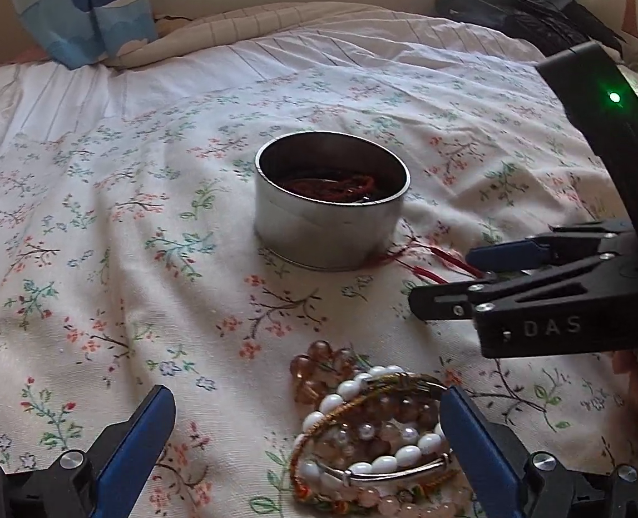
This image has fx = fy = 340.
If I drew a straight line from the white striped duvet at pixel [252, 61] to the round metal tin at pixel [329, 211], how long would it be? approx 538 mm
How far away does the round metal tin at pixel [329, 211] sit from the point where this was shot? I'd estimate 179 mm.
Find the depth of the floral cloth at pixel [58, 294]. Somewhere near 184 mm.
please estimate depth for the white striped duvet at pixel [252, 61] Close to 565 mm.
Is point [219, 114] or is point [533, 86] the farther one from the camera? Point [533, 86], it's more distant.
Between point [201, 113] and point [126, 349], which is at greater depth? Point [201, 113].
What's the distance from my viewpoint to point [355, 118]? It's roughly 322 mm from the lens.
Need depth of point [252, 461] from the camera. That's 112 mm.
